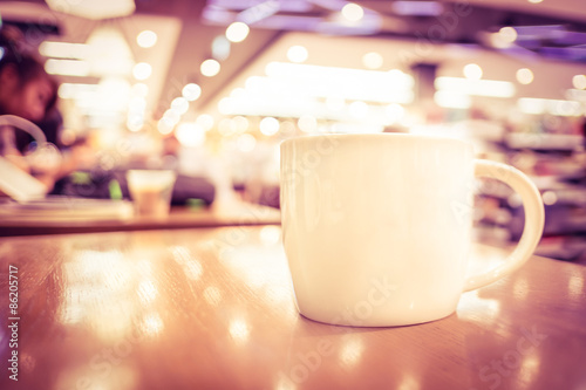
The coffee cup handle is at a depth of 26 centimetres.
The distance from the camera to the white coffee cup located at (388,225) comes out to 25 centimetres.
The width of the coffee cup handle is 4 centimetres.
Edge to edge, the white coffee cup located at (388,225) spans 12 centimetres.
